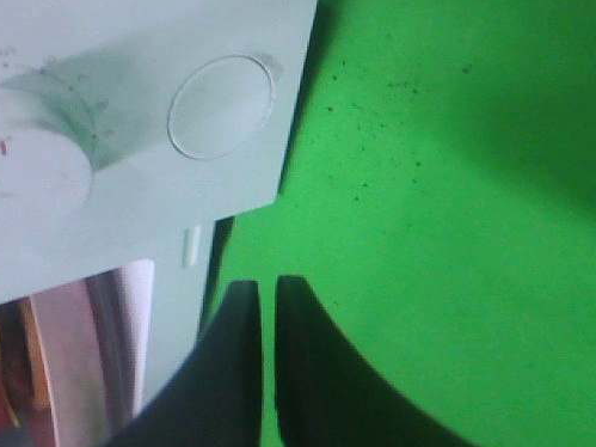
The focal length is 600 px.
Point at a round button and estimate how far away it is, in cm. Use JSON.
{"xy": [219, 109], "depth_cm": 16.9}
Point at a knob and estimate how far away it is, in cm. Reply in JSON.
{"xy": [1, 171], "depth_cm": 12.8}
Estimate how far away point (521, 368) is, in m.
0.157
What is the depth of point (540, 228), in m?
0.146
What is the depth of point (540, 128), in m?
0.139
